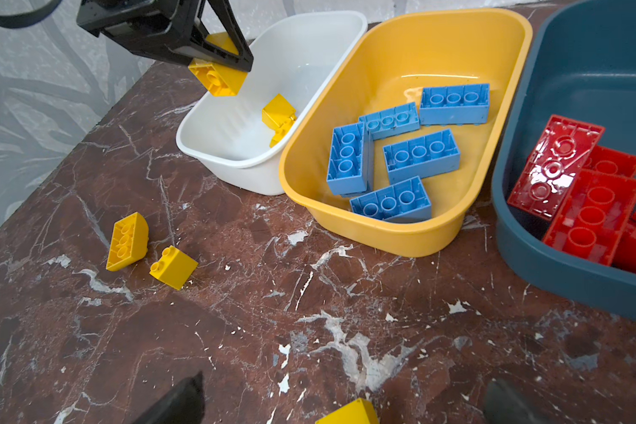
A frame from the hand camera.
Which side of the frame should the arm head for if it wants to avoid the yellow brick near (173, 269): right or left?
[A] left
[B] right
[B]
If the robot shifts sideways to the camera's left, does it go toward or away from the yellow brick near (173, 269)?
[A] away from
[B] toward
[B]
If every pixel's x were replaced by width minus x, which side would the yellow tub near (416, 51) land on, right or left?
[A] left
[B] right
[A]
